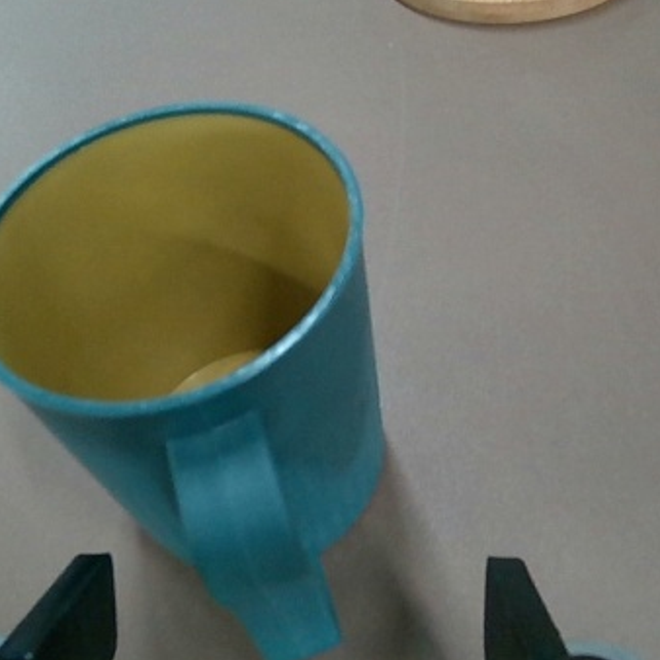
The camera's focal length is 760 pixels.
> Which statement about distance from the camera is true: the handle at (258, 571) is nearer or the cup is nearer?
the handle is nearer
> If pixel size alone were used to judge real size, would that method overestimate or underestimate the handle relative to the cup?
overestimate
> Would the cup get closer to the centre if the camera's view shifted right?
no
